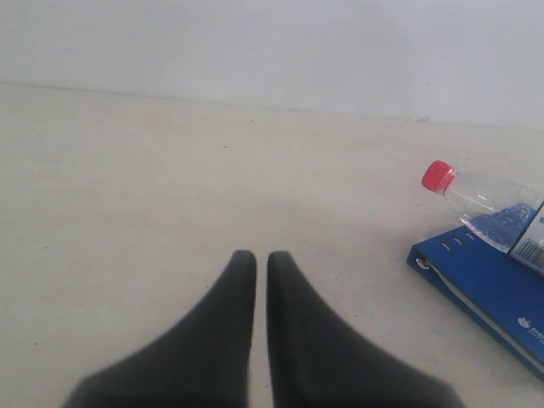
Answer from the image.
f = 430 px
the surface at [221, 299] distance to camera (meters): 0.089
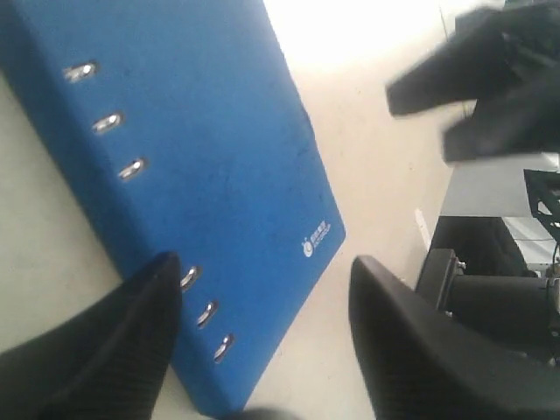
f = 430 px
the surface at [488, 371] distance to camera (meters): 0.066
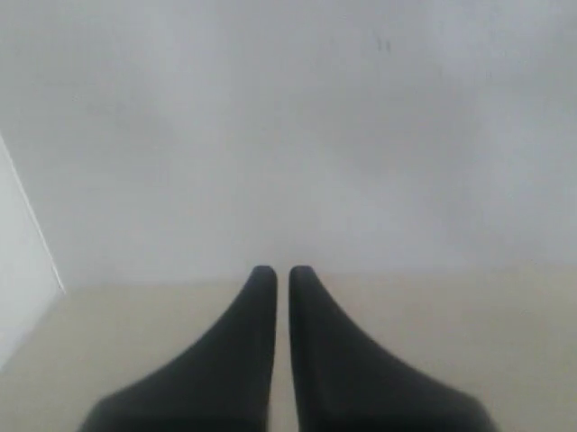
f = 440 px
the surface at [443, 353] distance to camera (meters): 0.547
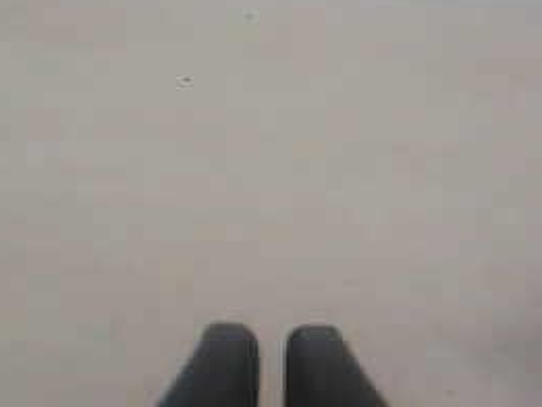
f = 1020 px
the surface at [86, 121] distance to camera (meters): 0.510
